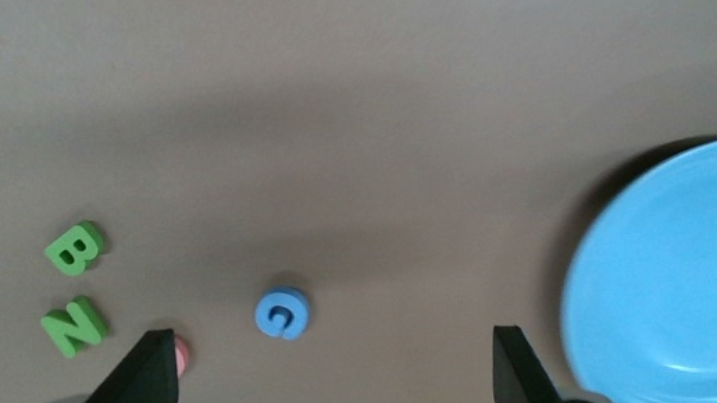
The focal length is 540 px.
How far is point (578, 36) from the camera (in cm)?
29.7
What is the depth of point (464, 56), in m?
0.30
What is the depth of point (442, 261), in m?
0.33
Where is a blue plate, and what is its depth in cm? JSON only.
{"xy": [687, 310], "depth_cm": 32.5}
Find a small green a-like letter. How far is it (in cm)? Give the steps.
Pixel: (78, 327)
Edge pixels: (54, 341), (96, 311)
Apparent span = sqrt((96 - 54)^2 + (341 - 311)^2) = 52 px
Actual span: about 3.3 cm
Depth = focal length * actual span / apparent span = 540 * 3.3 / 52 = 34.3 cm
